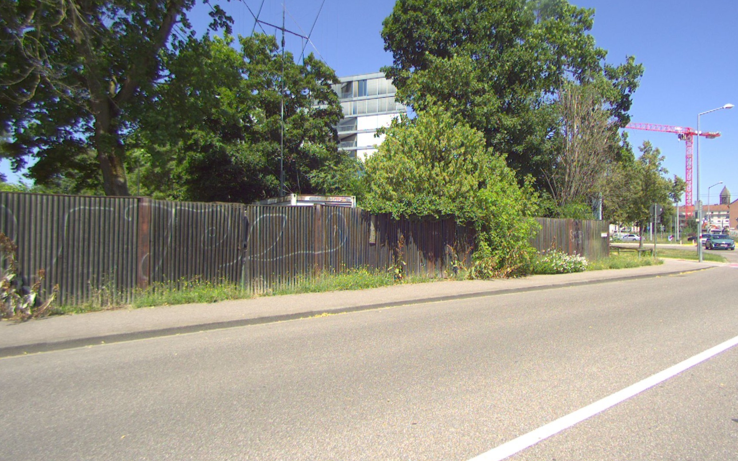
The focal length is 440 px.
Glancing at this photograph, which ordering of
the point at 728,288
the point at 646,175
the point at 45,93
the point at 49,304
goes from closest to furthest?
the point at 49,304, the point at 728,288, the point at 45,93, the point at 646,175

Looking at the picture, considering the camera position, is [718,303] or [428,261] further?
[428,261]

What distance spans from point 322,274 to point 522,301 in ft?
15.6

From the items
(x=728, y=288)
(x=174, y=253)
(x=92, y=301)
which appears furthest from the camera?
(x=728, y=288)

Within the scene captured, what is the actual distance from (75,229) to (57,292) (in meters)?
1.12

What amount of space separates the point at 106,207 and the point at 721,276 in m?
18.7

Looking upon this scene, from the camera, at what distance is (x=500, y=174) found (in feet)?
57.3

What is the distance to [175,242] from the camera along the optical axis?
9099 mm

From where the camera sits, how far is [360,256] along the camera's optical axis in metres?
11.9

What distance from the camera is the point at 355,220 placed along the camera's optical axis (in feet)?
38.7

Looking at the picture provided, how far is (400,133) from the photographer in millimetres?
16778

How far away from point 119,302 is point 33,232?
72.8 inches

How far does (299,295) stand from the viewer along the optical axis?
9.34 meters

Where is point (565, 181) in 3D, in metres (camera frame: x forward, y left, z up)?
(19.81, -8.96, 2.16)

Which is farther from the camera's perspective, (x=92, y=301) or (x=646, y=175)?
(x=646, y=175)

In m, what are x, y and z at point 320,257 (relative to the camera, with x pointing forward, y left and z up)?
(11.17, 1.25, -0.66)

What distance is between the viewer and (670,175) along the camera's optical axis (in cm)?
3343

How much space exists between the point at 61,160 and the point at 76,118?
390 cm

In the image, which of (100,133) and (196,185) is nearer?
(100,133)

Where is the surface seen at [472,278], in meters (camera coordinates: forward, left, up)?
(12.67, -3.01, -1.35)

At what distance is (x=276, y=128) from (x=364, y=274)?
1948 centimetres

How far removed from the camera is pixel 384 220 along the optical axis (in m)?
12.3

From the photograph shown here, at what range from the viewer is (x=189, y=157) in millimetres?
27186
